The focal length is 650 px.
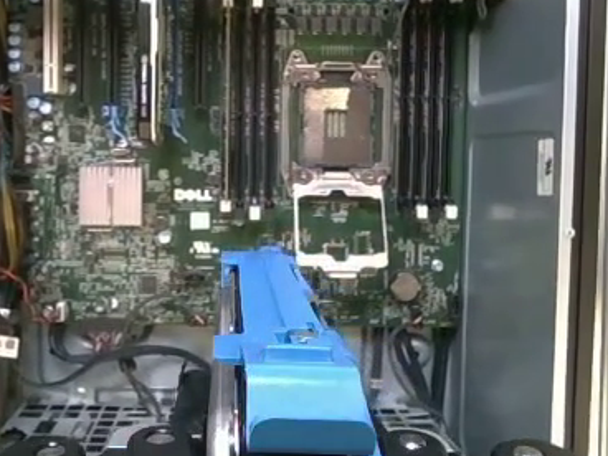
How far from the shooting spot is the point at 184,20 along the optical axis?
437mm

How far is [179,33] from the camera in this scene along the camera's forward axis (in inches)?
17.20

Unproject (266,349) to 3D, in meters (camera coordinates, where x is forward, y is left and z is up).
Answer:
(0.107, 0.006, -0.020)

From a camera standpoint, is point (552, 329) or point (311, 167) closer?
point (552, 329)

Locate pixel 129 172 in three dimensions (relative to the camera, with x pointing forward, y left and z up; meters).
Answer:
(0.439, 0.121, 0.038)

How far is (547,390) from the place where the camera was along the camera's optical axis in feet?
1.149

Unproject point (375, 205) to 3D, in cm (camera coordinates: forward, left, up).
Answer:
(47.0, -5.0, 1.6)

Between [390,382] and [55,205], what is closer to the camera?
[55,205]

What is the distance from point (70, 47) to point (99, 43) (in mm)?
21

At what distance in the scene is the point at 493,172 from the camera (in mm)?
435

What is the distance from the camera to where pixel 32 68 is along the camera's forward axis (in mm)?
425

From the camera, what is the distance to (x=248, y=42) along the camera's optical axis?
44.2 centimetres

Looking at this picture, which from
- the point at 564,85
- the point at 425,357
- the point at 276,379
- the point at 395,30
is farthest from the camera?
the point at 425,357

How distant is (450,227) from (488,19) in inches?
5.71

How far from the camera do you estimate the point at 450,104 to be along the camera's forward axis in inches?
18.43

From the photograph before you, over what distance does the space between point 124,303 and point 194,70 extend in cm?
17.3

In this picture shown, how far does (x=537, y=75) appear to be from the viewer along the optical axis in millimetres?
375

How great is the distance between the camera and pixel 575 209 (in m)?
0.332

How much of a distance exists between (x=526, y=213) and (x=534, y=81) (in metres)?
0.075

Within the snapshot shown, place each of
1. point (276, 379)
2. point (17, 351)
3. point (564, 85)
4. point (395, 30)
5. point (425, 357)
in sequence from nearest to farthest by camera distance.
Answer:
point (276, 379) → point (564, 85) → point (17, 351) → point (395, 30) → point (425, 357)

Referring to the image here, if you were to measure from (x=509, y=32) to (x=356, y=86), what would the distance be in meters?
0.104

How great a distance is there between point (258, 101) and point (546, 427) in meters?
0.262

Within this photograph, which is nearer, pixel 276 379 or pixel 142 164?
pixel 276 379
